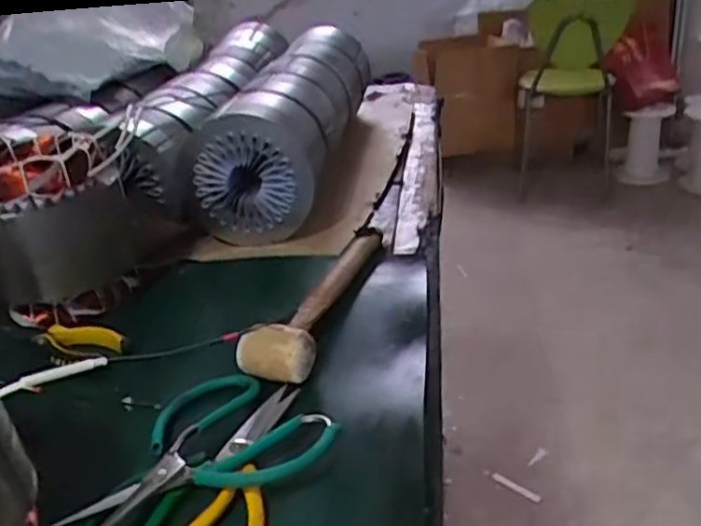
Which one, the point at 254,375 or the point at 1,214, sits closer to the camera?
the point at 254,375

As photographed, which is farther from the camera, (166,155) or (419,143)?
(419,143)

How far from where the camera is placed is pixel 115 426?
1.719 ft

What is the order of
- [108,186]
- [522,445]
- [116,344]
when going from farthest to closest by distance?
[522,445] > [108,186] > [116,344]

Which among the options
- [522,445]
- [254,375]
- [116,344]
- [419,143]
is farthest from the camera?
[522,445]

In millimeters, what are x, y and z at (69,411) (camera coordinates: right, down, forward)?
(-217, 115, 519)

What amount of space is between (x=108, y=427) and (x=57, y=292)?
192mm

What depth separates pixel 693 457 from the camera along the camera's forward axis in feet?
4.688

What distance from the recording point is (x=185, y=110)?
878 millimetres

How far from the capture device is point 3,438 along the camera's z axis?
1.270 ft

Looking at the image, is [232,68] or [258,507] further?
[232,68]

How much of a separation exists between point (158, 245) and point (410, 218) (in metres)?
0.311

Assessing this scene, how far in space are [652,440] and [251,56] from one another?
1.144 metres

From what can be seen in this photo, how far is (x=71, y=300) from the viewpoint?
663 millimetres

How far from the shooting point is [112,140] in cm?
73.6

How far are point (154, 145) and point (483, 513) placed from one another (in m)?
1.036

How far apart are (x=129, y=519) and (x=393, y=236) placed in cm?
46.3

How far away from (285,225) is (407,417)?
0.358 meters

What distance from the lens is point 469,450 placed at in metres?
1.565

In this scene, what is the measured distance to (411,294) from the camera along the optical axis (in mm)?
662

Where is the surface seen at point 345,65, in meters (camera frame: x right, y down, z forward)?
(-0.009, -0.330, 1.127)

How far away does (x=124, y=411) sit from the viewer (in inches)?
20.93

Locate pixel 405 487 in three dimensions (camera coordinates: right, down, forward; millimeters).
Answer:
(36, 146, 440)
